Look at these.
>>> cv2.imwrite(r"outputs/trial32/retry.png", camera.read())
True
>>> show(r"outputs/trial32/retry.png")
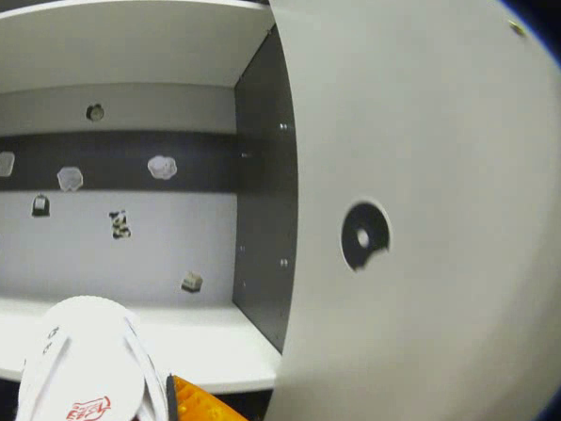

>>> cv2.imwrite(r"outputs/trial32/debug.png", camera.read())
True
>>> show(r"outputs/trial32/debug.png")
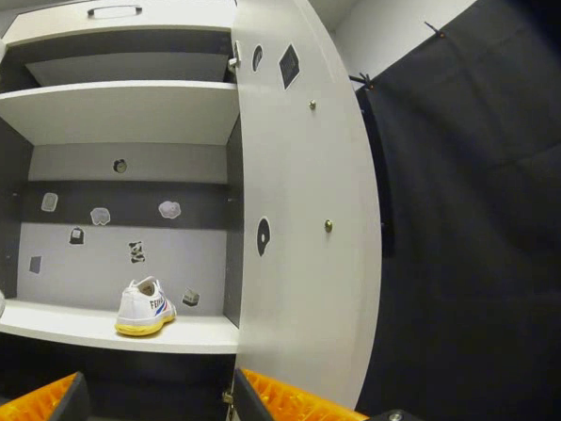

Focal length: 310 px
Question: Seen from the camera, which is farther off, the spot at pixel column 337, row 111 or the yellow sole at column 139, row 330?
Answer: The yellow sole at column 139, row 330.

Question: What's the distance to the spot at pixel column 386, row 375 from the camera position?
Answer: Around 78.3 centimeters.

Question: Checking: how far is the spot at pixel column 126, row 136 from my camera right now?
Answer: Around 61.2 centimeters.

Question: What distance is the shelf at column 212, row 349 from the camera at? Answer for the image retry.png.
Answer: Around 31.1 centimeters.

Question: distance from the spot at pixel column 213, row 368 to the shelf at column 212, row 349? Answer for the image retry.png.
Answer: Around 5.0 centimeters.

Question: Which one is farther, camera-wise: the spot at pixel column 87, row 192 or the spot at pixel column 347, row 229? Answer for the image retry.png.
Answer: The spot at pixel column 87, row 192.

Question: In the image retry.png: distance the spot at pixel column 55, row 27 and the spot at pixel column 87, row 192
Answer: Around 31.5 centimeters.

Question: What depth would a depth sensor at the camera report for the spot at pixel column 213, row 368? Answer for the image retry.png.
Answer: Around 26.3 centimeters.

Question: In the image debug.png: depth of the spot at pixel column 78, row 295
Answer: Around 53.7 centimeters.

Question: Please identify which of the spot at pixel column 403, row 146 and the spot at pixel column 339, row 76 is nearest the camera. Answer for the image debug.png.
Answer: The spot at pixel column 339, row 76.

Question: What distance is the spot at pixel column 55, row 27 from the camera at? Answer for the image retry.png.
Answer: Around 23.7 centimeters.

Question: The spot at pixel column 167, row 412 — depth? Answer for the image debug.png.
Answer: Around 39.7 centimeters.

